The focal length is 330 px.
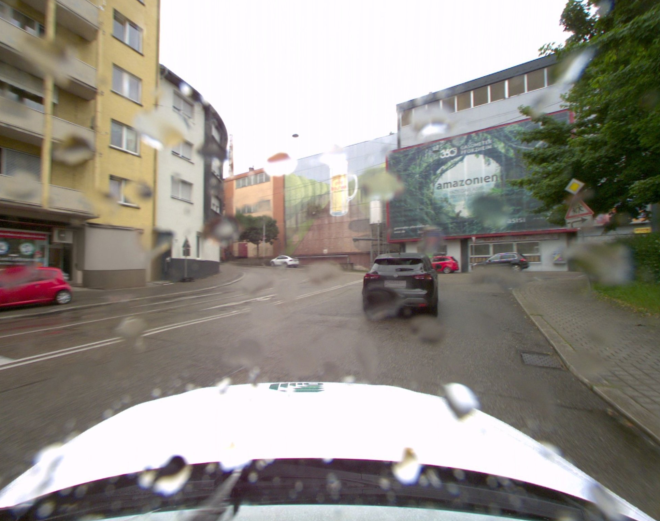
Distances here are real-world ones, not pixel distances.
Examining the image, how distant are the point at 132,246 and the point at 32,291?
7.15 metres

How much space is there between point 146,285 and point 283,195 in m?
39.9

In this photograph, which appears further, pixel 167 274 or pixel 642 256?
pixel 167 274

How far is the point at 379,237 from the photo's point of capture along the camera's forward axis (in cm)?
4431

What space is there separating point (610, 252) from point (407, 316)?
435 inches

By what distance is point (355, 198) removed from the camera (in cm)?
4902

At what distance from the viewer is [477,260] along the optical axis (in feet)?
111

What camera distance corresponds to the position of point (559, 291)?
1196cm

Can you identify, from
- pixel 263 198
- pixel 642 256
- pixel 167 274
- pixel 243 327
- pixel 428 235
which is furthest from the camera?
pixel 263 198

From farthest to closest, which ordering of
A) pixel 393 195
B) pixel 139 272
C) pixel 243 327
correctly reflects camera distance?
pixel 393 195, pixel 139 272, pixel 243 327

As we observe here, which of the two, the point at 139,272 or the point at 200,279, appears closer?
the point at 139,272

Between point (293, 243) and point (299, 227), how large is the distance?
9.25 ft

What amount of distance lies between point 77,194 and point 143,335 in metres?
11.1

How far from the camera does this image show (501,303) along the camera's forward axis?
10623 millimetres

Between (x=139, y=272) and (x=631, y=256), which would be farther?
(x=139, y=272)

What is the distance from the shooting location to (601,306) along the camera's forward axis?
8.94 meters

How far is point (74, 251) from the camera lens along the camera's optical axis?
1454cm

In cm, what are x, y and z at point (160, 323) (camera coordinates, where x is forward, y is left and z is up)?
(772, 419, -152)

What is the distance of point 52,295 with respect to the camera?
36.6ft

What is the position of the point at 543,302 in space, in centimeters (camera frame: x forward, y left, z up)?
(1001, -584, -115)

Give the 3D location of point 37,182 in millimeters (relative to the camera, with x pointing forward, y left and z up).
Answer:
(12992, 12791, 3373)

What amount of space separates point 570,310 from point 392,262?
4487 mm

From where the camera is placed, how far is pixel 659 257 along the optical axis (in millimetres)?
10783
